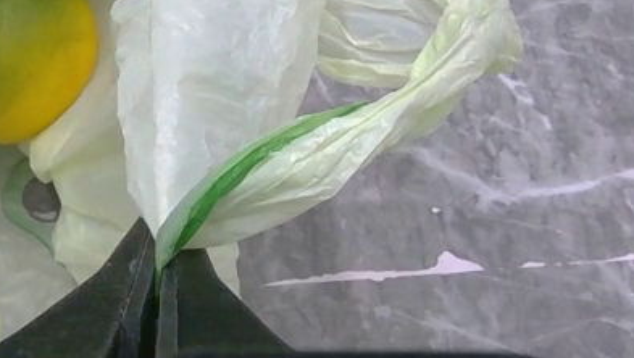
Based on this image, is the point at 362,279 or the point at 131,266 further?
the point at 362,279

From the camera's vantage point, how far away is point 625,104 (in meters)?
0.37

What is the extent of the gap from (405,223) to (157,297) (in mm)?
252

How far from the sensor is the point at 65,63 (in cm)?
24.7

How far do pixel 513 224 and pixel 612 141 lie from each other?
0.215 feet

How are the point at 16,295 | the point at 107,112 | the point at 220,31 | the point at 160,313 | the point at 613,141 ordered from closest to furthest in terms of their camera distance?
the point at 160,313 → the point at 220,31 → the point at 107,112 → the point at 16,295 → the point at 613,141

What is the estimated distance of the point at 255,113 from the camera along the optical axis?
0.454ft

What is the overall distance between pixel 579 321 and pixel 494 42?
237mm

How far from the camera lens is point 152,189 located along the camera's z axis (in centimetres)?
12.7

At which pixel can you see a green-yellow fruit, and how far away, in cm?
[5,45], 23.5 cm

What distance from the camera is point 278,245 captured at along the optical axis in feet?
1.09

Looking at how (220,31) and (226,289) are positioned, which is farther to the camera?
(220,31)

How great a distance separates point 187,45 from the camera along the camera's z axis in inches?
5.39

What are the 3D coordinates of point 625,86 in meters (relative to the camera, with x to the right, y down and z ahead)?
(0.148, -0.046, 0.373)

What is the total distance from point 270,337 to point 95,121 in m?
0.19

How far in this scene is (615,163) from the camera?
36.6 cm

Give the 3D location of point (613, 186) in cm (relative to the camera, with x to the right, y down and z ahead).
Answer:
(13.9, 0.3, 36.4)

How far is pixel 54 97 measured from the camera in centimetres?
24.9
